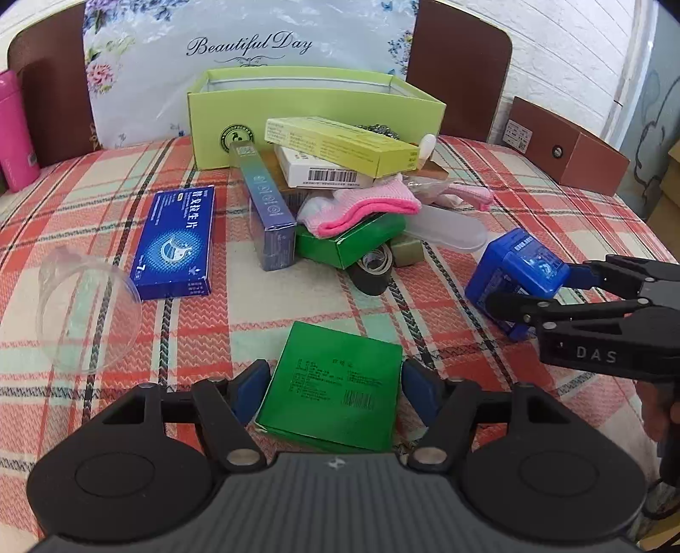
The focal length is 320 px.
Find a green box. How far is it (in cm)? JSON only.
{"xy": [341, 250], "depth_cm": 18.2}
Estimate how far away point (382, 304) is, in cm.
20.5
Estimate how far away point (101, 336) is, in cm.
15.9
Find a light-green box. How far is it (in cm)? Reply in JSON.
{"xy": [232, 102], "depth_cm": 25.0}
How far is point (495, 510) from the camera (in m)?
0.041
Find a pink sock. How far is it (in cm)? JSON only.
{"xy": [327, 218], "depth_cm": 19.5}
